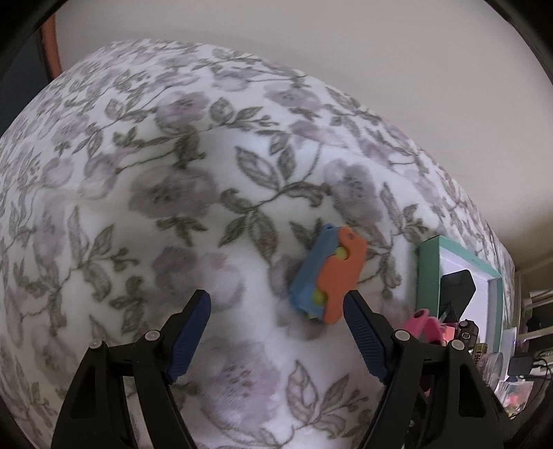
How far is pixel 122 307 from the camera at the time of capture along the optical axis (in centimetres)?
11.6

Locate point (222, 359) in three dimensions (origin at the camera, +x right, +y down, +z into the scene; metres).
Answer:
(-0.036, 0.082, 0.122)

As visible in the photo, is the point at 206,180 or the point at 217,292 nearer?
the point at 217,292

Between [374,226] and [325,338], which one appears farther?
[374,226]

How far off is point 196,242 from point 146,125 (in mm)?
146

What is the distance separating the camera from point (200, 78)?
211 mm

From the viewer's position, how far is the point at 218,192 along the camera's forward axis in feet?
0.530

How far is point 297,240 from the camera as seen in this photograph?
16.3 cm

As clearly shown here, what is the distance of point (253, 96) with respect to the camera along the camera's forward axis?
21.3 centimetres

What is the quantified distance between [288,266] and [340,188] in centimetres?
9.2

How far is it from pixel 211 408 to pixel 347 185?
220 millimetres

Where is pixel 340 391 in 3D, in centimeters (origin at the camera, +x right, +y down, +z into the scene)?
(5.1, 12.2, 12.9)

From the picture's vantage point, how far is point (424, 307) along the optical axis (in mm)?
154

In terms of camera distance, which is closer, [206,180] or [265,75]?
[206,180]

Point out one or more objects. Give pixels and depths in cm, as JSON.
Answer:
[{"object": "orange-and-blue block", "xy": [328, 274], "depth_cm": 13.9}]

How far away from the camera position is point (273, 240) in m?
0.159

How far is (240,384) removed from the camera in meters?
0.118

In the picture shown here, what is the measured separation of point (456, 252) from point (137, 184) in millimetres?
337
